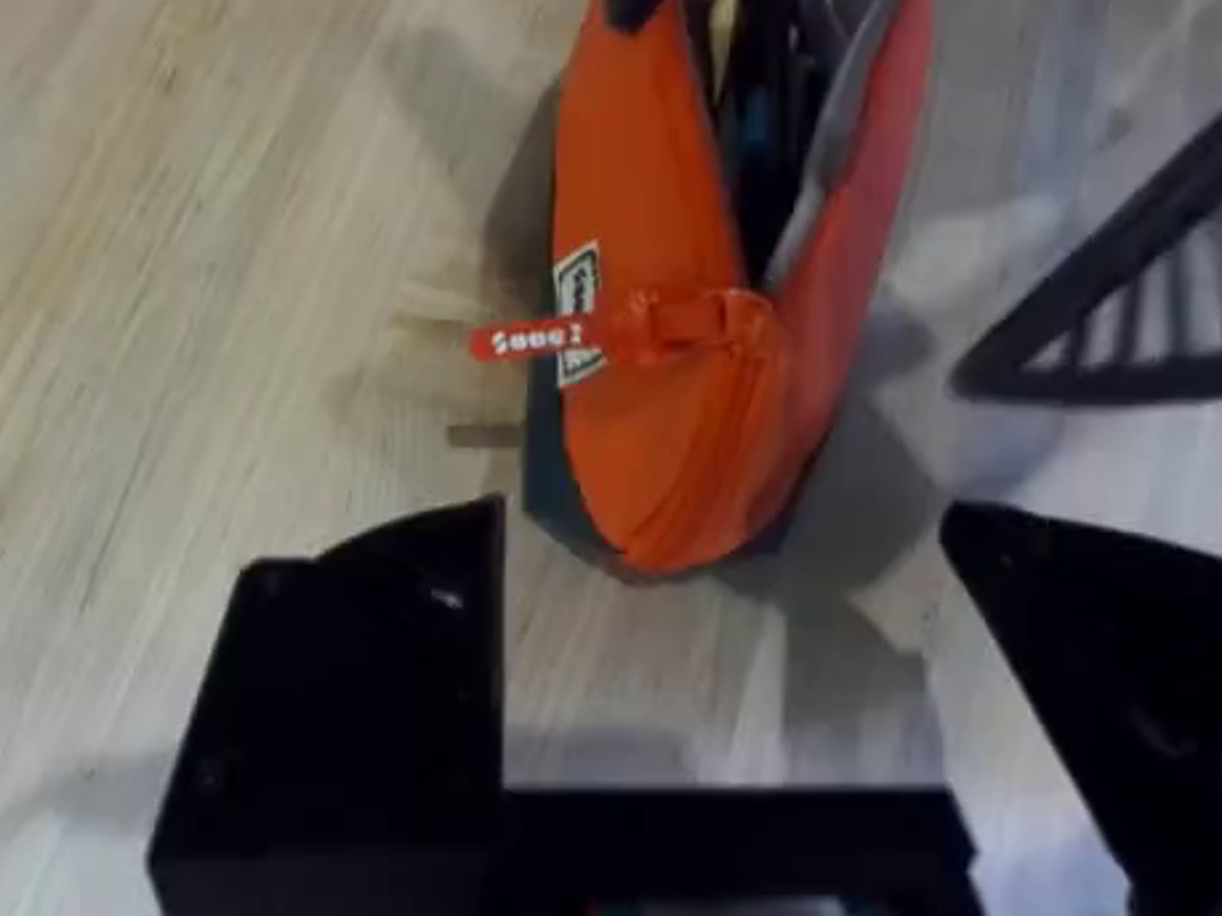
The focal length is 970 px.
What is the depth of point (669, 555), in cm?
24.5
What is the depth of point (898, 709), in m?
0.28
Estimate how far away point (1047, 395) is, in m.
0.14
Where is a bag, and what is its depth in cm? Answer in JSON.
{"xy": [690, 118], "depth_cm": 22.4}
